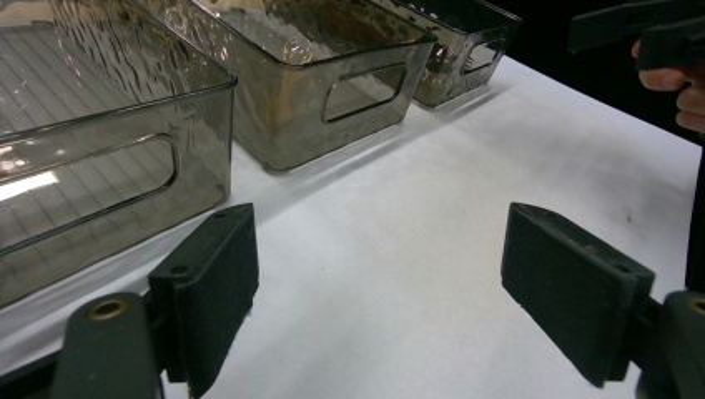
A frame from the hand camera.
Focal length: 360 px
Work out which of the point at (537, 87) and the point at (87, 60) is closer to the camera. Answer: The point at (87, 60).
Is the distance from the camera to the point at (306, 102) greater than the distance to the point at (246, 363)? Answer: Yes.
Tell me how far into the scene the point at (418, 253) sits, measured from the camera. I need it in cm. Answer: Approximately 21.9 cm.
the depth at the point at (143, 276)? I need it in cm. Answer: Approximately 16.6 cm.
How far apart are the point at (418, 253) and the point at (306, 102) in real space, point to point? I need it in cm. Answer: Approximately 11.1 cm.
